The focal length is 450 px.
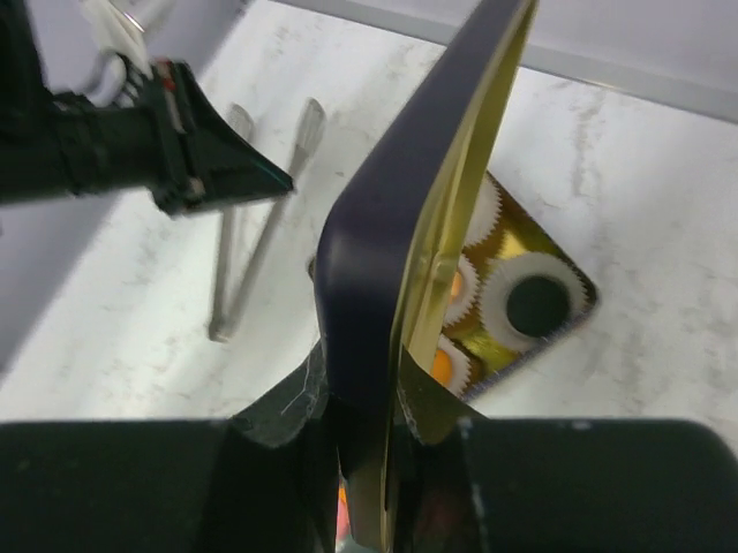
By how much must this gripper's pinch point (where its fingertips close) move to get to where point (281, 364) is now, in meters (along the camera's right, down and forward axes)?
(-0.081, 0.064, 0.289)

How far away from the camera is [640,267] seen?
1.124ft

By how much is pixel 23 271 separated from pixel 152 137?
458 mm

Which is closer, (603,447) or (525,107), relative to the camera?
(603,447)

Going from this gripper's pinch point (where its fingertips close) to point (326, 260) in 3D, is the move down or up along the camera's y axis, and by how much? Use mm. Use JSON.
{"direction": "up", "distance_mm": 24}

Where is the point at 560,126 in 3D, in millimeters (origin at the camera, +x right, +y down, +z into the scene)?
(173, -135, 399)

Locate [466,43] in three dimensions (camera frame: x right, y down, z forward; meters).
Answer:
(0.025, -0.059, 0.112)

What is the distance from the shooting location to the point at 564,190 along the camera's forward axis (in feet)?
1.251

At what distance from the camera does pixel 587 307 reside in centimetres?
32.3

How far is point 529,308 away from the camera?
0.347 meters

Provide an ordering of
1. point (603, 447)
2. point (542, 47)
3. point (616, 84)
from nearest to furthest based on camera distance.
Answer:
point (603, 447)
point (616, 84)
point (542, 47)

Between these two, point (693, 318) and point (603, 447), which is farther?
point (693, 318)

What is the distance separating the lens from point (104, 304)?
0.559m

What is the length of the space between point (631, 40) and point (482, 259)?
0.213 meters

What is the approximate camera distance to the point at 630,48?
0.367m

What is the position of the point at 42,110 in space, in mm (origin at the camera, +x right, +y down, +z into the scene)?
(-190, -98, 260)

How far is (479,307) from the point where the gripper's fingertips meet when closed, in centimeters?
22.2

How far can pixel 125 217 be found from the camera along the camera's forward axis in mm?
591

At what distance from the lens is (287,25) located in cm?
57.3

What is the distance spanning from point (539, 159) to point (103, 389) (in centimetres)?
53.1

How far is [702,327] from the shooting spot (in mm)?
317

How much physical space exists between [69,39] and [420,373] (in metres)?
0.637

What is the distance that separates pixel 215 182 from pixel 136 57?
0.313ft

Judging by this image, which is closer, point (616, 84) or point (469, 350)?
point (469, 350)

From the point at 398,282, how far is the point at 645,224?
13.83 inches

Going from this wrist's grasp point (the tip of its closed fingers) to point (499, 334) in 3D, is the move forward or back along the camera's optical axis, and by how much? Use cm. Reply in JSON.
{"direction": "forward", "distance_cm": 19.5}

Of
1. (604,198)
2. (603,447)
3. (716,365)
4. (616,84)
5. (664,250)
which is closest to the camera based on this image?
(603,447)
